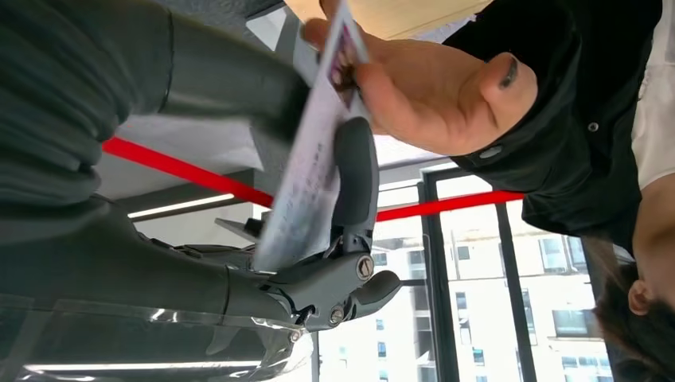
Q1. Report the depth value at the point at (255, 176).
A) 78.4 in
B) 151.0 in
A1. B) 151.0 in

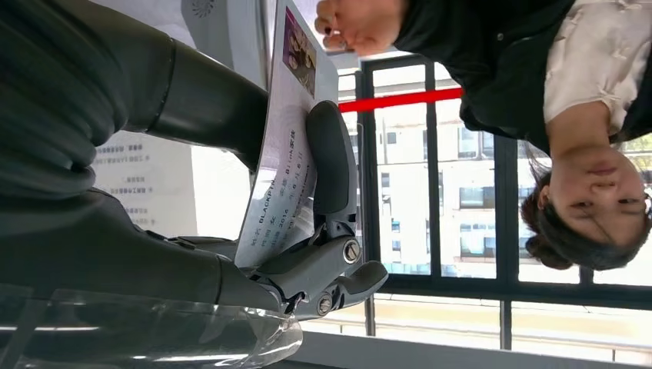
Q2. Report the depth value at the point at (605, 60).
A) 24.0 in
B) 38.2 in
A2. A) 24.0 in

